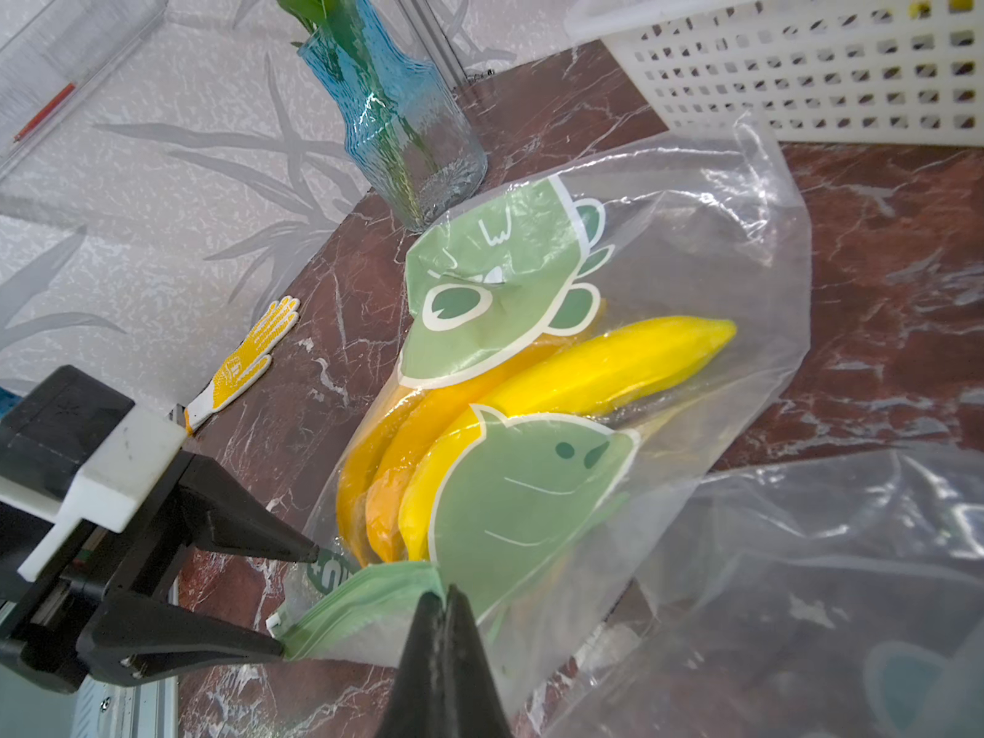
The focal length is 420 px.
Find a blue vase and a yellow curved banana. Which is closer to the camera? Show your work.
Blue vase: at (414, 147), depth ≈ 41.4 cm
Yellow curved banana: at (361, 465), depth ≈ 26.3 cm
Compare the depths: 26.3 < 41.4
Closer to the camera: yellow curved banana
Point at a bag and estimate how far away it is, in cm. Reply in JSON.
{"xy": [533, 339], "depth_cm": 20.6}
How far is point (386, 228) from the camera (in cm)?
56.4
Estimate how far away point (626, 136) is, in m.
0.34
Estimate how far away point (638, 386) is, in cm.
19.1
